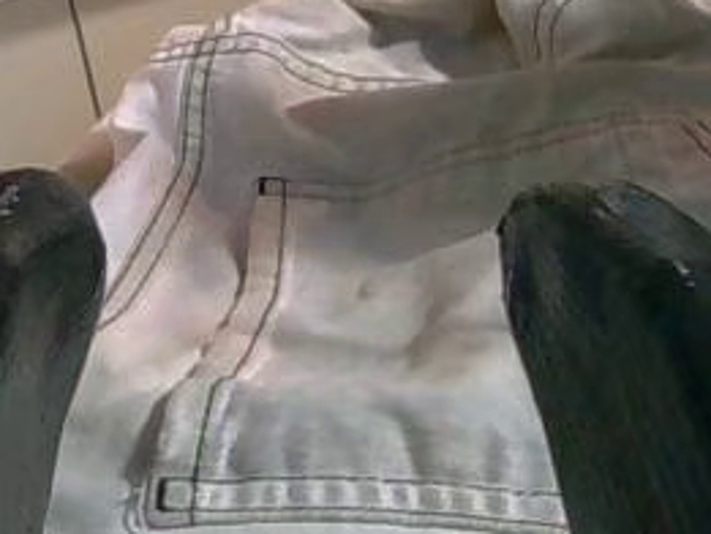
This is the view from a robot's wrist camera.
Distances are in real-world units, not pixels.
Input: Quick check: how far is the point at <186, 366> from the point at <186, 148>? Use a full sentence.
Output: In the real scene, the point at <186, 366> and the point at <186, 148> are separated by 108 millimeters, point to point.
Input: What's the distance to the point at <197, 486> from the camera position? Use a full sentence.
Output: The distance between the camera and the point at <197, 486> comes out to 235 millimeters.
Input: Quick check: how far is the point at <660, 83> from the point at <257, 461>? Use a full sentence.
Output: The real-world distance between the point at <660, 83> and the point at <257, 461> is approximately 170 millimeters.
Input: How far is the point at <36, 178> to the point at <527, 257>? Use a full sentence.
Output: The real-world distance between the point at <36, 178> and the point at <527, 257> is approximately 44 millimeters.
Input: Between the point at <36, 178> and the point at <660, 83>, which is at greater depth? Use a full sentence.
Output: Seen from the camera, of the point at <36, 178> and the point at <660, 83> the further one is the point at <660, 83>.
